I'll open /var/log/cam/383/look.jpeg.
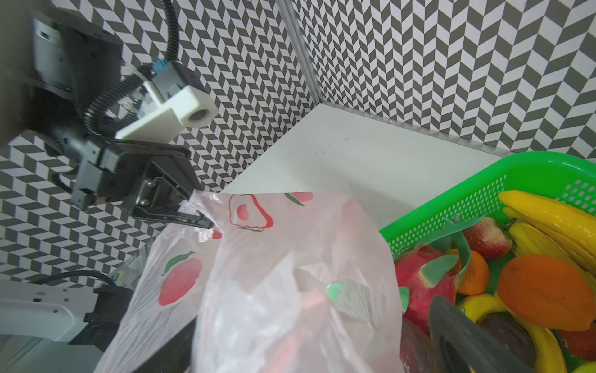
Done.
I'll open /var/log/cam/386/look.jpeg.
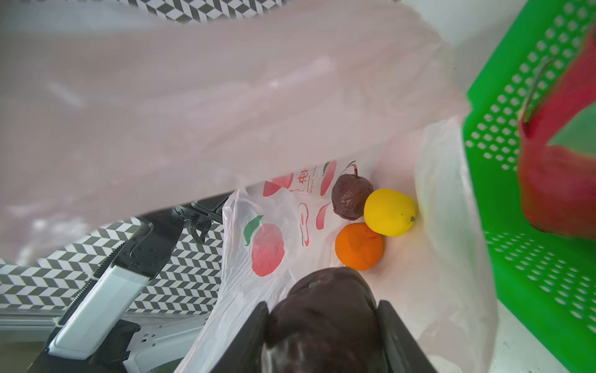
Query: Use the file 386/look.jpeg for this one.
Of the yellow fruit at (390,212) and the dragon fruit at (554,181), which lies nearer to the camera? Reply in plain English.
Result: The dragon fruit, by the look of it.
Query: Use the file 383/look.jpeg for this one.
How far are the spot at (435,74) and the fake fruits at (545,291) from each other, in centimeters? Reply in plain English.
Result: approx 38.9 cm
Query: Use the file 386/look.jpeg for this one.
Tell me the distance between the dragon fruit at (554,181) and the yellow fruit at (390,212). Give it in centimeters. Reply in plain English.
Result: Close to 15.9 cm.
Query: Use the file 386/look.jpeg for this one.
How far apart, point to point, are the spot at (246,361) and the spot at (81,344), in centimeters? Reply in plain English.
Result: roughly 41.5 cm
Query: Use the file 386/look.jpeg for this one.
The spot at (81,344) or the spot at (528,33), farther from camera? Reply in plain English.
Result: I think the spot at (81,344).
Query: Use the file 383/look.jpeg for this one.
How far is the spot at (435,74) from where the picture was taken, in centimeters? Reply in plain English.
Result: 42.8 cm or so.
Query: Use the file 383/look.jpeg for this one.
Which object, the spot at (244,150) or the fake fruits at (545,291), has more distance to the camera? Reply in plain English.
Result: The spot at (244,150), by depth.
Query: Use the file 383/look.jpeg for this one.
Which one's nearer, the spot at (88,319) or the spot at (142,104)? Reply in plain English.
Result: The nearer one is the spot at (142,104).
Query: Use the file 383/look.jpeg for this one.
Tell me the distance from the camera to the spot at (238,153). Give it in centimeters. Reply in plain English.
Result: 72.9 cm or so.
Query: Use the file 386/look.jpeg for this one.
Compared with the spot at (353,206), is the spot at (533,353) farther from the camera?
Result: no
